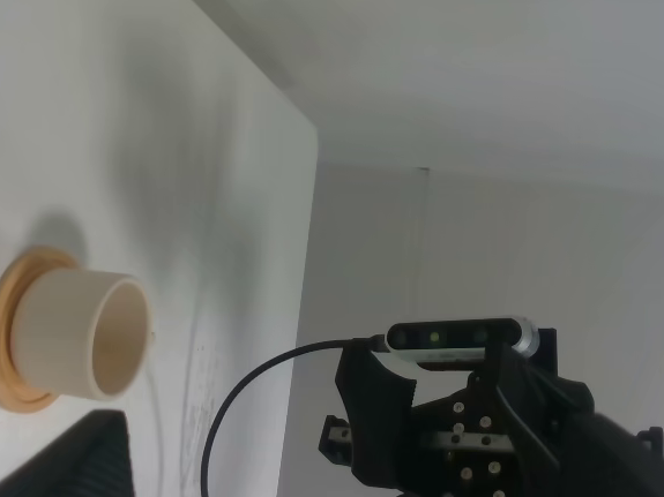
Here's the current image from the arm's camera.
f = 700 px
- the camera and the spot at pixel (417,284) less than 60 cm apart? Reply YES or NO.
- NO
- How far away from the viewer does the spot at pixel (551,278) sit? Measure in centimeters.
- 85.6 cm
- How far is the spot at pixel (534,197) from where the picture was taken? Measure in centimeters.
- 86.8 cm
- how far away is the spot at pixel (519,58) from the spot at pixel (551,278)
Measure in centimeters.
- 37.8 cm
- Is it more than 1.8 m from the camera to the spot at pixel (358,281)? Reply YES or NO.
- NO
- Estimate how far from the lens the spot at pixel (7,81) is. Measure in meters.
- 0.249 m
